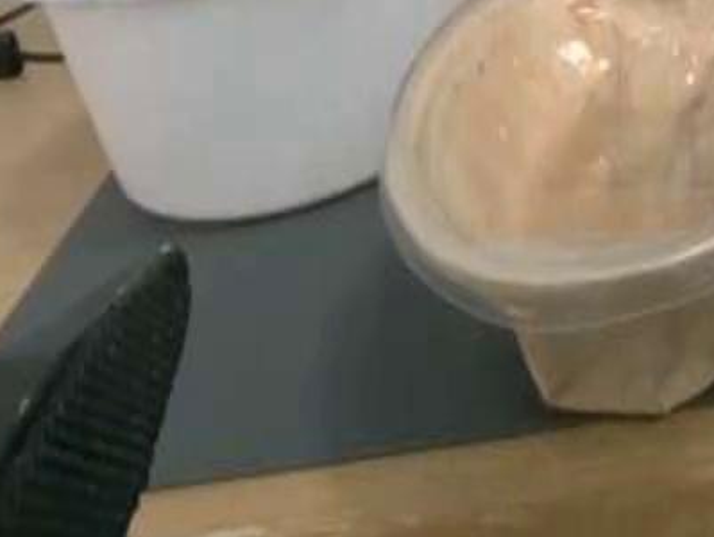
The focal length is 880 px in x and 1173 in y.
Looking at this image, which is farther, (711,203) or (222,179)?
(222,179)

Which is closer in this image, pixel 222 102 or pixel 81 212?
pixel 222 102

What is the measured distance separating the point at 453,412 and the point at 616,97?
11.6cm

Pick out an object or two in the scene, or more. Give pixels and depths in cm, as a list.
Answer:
- tilted round beige lid [641,122]: 30.6 cm

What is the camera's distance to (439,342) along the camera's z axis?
0.307m

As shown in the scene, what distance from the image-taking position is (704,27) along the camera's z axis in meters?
0.319

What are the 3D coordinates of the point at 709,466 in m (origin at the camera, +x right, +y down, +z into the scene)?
(0.098, 0.041, 0.235)

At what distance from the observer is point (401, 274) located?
346 mm

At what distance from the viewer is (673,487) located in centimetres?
23.5

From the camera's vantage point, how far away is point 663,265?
18.2 centimetres

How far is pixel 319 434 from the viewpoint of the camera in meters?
0.287

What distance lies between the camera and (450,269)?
196 mm

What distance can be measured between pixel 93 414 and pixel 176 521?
7.11 inches

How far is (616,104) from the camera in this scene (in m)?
0.321

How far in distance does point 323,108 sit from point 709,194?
19.2 centimetres

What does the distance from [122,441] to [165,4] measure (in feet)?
0.872

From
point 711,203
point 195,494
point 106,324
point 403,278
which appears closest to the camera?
point 106,324

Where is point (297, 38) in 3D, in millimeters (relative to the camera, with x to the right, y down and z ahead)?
(-23, -72, 363)
